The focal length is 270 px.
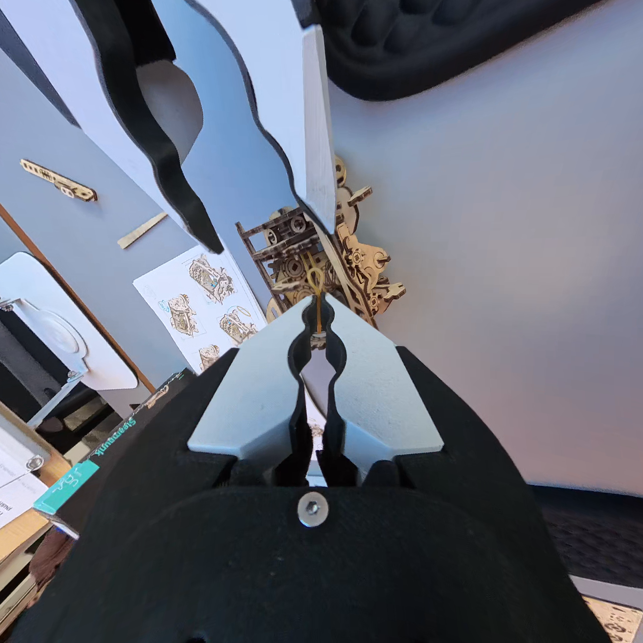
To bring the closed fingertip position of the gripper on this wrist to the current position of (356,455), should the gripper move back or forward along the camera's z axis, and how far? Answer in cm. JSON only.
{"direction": "back", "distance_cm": 8.2}

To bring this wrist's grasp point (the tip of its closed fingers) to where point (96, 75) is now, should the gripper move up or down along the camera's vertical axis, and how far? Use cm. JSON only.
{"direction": "up", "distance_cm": 6.3}

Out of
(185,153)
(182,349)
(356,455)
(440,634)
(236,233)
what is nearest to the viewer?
(440,634)

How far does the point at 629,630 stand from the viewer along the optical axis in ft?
1.080

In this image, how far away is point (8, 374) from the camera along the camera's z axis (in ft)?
3.149

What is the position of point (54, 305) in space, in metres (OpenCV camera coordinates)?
(-0.367, -0.021, 0.371)

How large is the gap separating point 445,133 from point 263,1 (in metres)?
0.117

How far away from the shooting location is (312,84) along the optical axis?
0.078 m

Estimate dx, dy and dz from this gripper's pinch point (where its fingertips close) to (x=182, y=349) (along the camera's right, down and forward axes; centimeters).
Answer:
(-16.8, 4.8, 17.3)

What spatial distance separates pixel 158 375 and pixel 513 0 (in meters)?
0.462

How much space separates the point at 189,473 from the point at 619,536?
0.366 meters

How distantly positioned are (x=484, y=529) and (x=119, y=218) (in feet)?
1.085

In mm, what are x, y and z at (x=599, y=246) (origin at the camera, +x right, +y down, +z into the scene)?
(155, -42, 150)

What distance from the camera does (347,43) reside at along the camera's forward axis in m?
0.128

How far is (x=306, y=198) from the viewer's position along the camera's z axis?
102mm

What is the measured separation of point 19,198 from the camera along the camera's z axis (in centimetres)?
28.5

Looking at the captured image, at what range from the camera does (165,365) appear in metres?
0.366

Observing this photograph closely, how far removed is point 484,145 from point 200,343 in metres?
0.303

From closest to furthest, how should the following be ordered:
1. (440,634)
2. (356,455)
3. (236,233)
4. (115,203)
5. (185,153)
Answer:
(440,634) < (356,455) < (185,153) < (236,233) < (115,203)

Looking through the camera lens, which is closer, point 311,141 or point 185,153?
point 311,141

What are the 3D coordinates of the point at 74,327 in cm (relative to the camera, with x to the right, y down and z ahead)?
(-35.2, 0.9, 38.5)

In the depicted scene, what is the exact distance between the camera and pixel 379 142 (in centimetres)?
15.9

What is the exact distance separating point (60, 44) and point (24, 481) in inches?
16.27

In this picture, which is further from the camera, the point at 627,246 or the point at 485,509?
the point at 627,246

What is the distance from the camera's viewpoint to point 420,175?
6.31 inches

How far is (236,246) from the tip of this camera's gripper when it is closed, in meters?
0.116

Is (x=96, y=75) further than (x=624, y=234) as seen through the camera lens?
No
